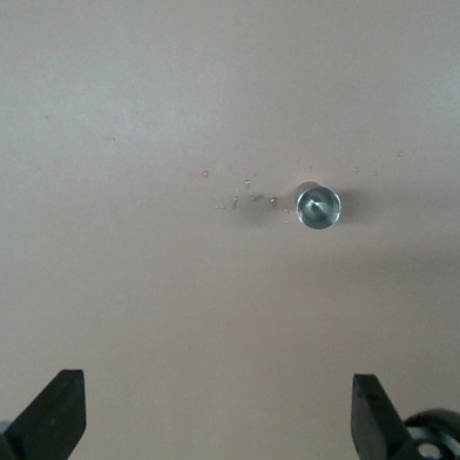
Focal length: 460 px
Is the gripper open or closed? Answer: It is open.
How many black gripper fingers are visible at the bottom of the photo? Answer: Two black gripper fingers are visible.
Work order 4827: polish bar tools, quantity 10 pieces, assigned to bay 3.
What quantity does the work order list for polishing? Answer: 10 pieces
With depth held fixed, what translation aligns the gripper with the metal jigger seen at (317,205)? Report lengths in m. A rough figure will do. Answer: Right: 0.09 meters; up: 0.05 meters
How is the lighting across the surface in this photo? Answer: The lighting is soft and somewhat dim, with a faint glare toward the upper left.
